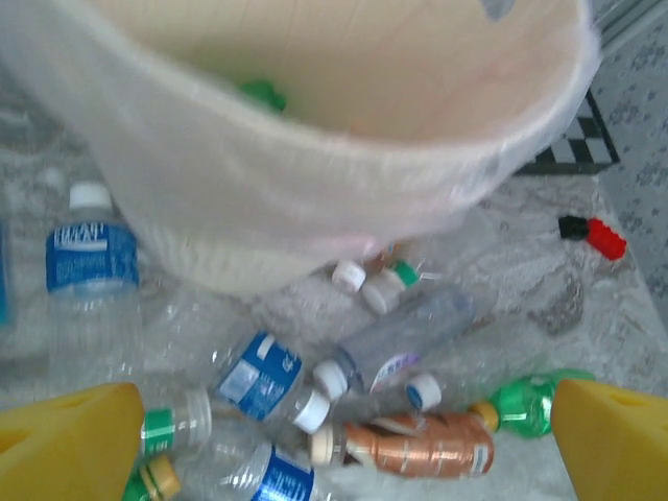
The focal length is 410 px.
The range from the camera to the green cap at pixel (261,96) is 417 mm.
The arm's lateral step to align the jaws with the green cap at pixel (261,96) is 85 mm to the left.
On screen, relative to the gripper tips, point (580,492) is lower.
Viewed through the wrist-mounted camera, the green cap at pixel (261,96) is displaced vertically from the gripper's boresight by 34 mm up.
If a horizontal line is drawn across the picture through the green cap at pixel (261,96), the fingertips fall below it.
